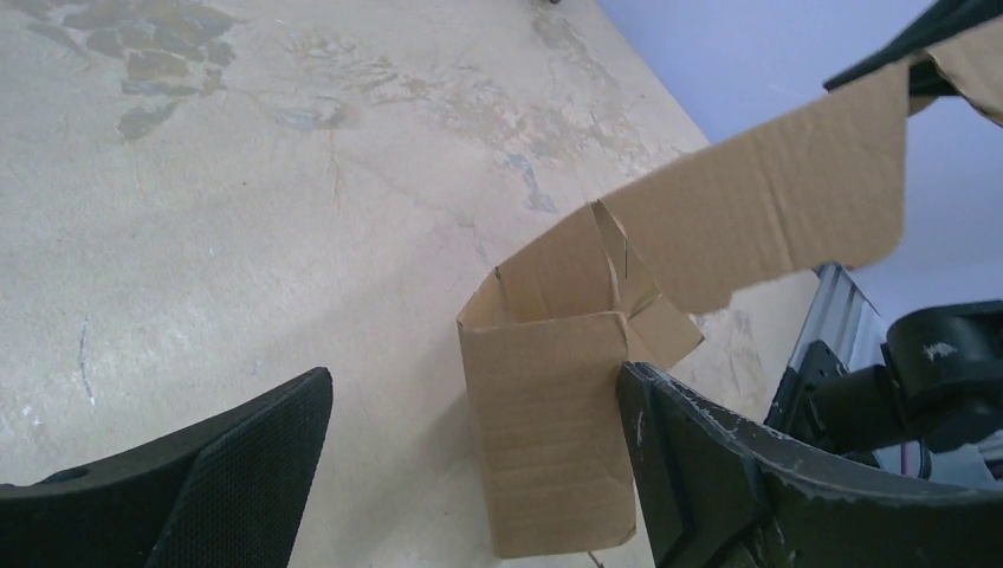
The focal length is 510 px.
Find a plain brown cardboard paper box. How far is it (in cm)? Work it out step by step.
Location: (782, 201)
Edge pixels: (483, 489), (859, 79)
Size in pixels = √((859 - 483)² + (489 - 79)²) = 556 px
Physical size ≈ 15.4 cm
Distance from the camera = focal length · physical size / size in pixels = 510 · 15.4 / 556 = 14.1 cm
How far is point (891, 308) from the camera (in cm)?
63.9
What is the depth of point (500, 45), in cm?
46.2
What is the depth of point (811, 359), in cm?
48.4
